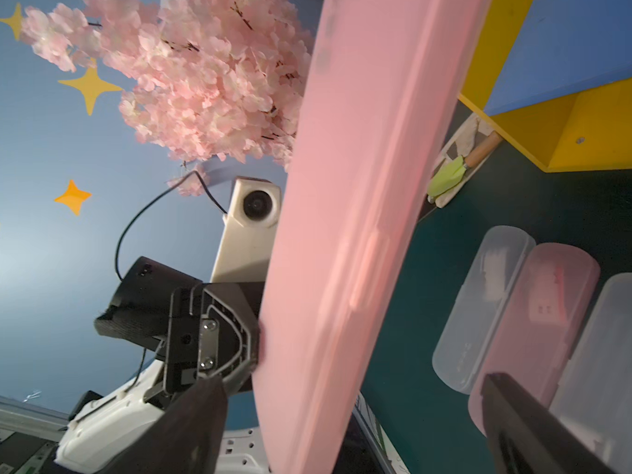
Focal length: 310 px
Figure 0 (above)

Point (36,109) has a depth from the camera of 62.9 centimeters.
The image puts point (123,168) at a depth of 67.2 centimeters.
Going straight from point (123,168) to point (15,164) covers 17.1 centimeters.
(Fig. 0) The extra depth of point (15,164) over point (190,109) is 14.6 centimeters.
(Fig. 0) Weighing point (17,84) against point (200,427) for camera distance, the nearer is point (200,427).
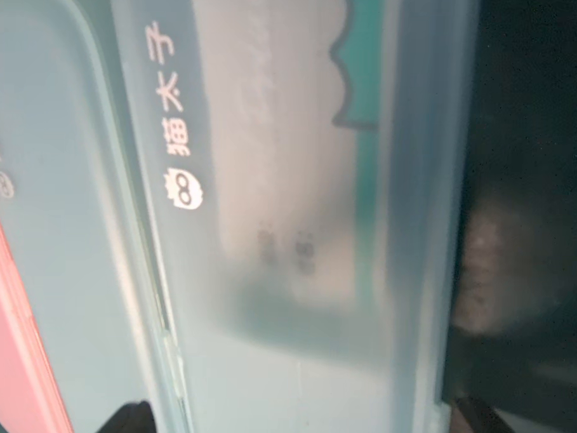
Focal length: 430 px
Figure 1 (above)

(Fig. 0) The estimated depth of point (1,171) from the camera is 62.7 centimeters.
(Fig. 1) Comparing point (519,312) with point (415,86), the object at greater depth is point (519,312).
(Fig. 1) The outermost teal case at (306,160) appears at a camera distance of 7.9 centimeters.
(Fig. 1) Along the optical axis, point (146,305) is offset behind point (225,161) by 4.1 centimeters.
